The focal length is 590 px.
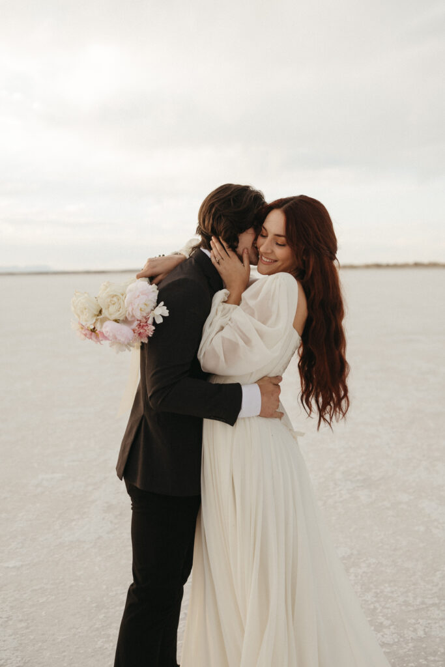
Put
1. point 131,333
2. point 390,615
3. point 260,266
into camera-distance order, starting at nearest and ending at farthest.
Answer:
1. point 131,333
2. point 260,266
3. point 390,615

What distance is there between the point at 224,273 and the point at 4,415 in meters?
5.43

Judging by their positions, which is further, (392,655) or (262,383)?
(392,655)

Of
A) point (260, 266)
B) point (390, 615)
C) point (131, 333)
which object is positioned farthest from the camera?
point (390, 615)

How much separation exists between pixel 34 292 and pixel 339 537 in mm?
37267

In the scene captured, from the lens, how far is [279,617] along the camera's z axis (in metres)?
2.10

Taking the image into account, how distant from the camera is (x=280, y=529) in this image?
215 centimetres

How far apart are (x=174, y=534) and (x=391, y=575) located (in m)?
1.77

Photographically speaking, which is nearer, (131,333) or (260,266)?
(131,333)

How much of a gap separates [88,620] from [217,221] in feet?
6.89

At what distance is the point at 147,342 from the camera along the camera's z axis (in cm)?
208

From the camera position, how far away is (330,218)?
235 centimetres

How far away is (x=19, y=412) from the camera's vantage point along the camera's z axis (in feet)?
23.0

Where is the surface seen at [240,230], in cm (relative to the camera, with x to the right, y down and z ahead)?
(7, -41, 236)

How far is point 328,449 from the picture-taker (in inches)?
217

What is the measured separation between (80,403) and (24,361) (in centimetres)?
359

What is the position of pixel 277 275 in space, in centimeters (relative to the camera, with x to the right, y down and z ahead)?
(21, -21, 220)

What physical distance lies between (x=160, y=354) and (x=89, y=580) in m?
1.94

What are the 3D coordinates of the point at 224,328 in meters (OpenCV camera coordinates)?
(0.01, -0.02, 2.12)

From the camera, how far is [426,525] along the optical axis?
3.94 meters

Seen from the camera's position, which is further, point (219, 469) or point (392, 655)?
point (392, 655)

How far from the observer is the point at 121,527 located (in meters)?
3.96

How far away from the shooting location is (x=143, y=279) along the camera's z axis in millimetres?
2094
